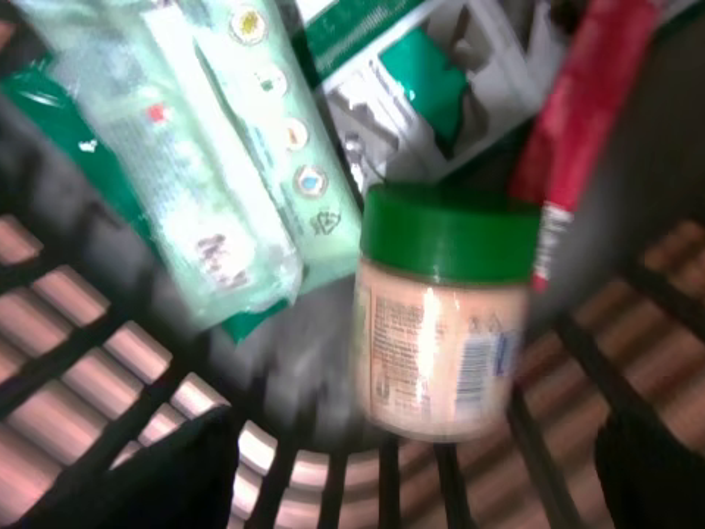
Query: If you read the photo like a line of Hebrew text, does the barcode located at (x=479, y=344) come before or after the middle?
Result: before
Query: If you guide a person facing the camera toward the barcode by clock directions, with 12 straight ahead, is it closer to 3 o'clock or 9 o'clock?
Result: 9 o'clock
